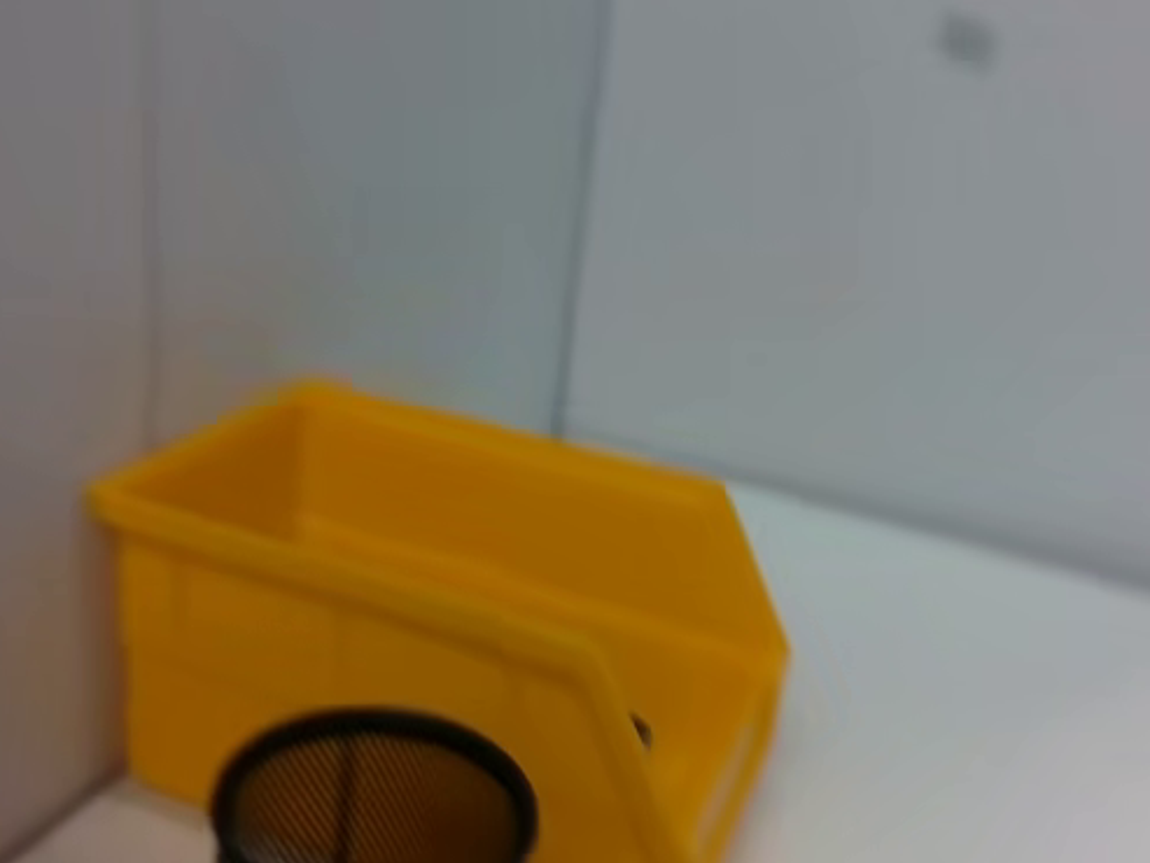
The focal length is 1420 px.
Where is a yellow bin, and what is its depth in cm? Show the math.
Position in the image: (637, 588)
Endpoints: (122, 577), (767, 741)
Apparent size = sqrt((767 - 122)^2 + (741 - 577)^2) = 666 px
Real size ≈ 23.9 cm
Depth = focal length * real size / apparent size = 1420 * 23.9 / 666 = 51.0 cm
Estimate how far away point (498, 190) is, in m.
0.741
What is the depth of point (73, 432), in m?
0.468
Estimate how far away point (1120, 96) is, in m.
0.730
